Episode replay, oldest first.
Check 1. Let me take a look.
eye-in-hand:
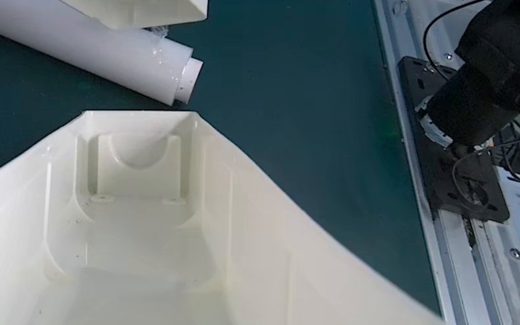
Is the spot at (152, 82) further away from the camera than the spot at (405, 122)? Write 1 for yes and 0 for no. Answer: 0
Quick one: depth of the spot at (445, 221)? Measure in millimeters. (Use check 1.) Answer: 464
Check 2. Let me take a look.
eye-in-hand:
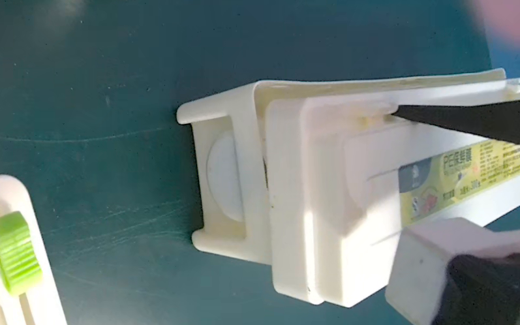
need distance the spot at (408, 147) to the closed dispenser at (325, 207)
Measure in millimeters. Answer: 67
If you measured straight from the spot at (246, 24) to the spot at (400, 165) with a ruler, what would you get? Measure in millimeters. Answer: 132
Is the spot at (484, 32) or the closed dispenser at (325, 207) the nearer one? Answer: closed dispenser at (325, 207)
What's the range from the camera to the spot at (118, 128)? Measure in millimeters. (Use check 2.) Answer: 233
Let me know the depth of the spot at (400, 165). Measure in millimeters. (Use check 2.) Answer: 254
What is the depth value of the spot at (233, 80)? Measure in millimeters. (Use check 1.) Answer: 465
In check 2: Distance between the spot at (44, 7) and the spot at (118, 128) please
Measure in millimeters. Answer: 73
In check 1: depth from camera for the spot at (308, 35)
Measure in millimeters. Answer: 556
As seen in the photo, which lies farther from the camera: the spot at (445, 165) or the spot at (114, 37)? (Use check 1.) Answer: spot at (445, 165)
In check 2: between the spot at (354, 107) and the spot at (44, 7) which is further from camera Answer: spot at (354, 107)
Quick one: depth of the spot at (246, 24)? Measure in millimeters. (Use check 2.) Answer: 316
